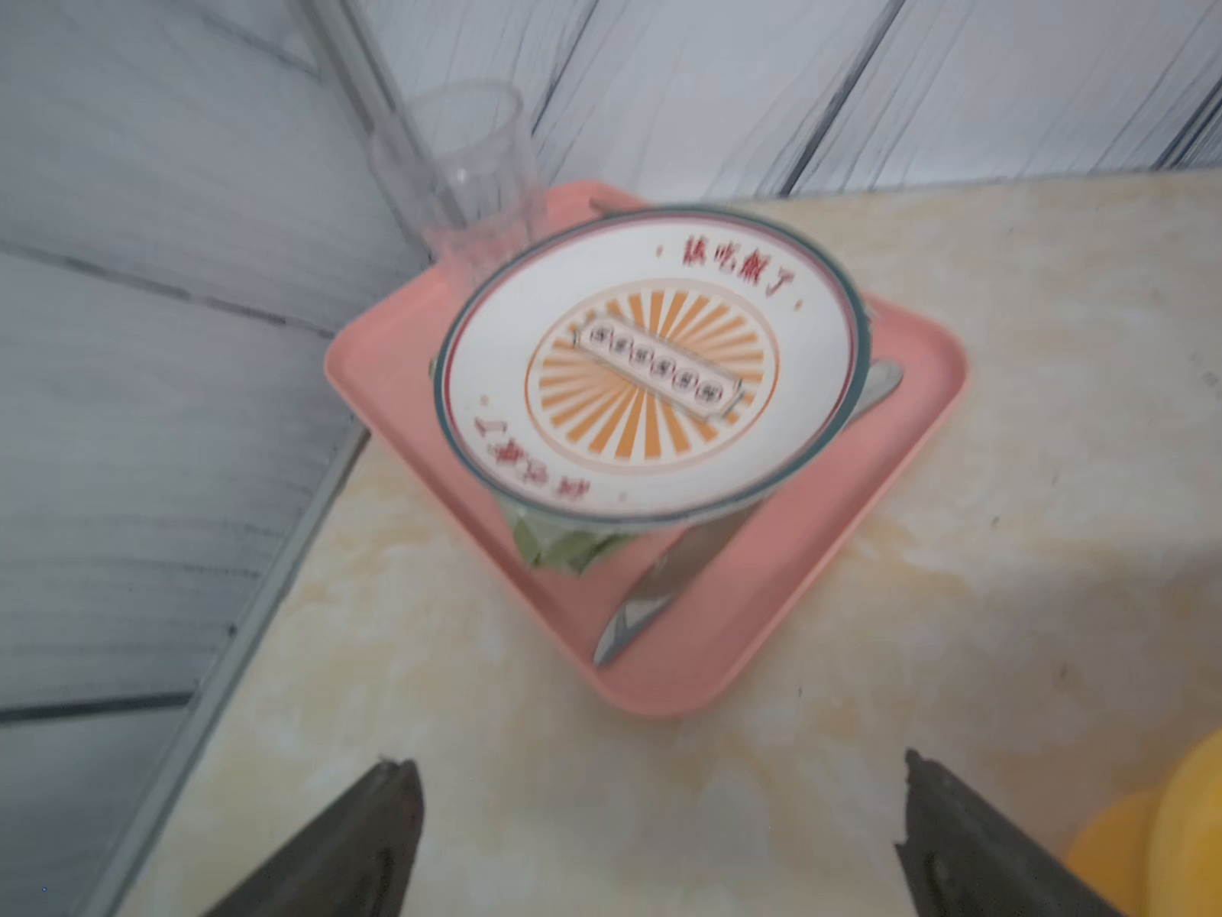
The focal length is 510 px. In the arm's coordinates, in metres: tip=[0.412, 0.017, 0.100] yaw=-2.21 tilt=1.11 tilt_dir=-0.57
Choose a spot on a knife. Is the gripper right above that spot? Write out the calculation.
Knife: pixel (696, 549)
Spot straight below the gripper: (672, 814)
Offset right in the picture ≈ 0.014 m
Offset up in the picture ≈ 0.084 m
Picture right, in the arm's axes = (cos(yaw), sin(yaw)) = (cos(-2.21), sin(-2.21)) = (-0.597, -0.803)
Picture up, in the arm's axes = (-sin(yaw), cos(yaw)) = (0.803, -0.597)
Move = offset right * picture right + offset up * picture up = 0.014 * (-0.597, -0.803) + 0.084 * (0.803, -0.597) = (0.059, -0.061) m
Goal = tip + move = (0.412, 0.017) + (0.059, -0.061) = (0.471, -0.044) m
Distance to move = sqrt(0.059^2 + (-0.061)^2) = 0.085 m
Lined up (within 0.02 m)? 0.085 >= 0.02, so no
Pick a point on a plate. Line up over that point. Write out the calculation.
Plate: pixel (650, 371)
Spot straight below the gripper: (672, 814)
Offset right in the picture ≈ 0.000 m
Offset up in the picture ≈ 0.163 m
Picture right, in the arm's axes = (cos(yaw), sin(yaw)) = (cos(-2.21), sin(-2.21)) = (-0.597, -0.803)
Picture up, in the arm's axes = (-sin(yaw), cos(yaw)) = (0.803, -0.597)
Move = offset right * picture right + offset up * picture up = 0.000 * (-0.597, -0.803) + 0.163 * (0.803, -0.597) = (0.131, -0.097) m
Goal = tip + move = (0.412, 0.017) + (0.131, -0.097) = (0.543, -0.080) m
Distance to move = sqrt(0.131^2 + (-0.097)^2) = 0.163 m
Lined up before the move (within 0.02 m)? 0.163 >= 0.02, so no
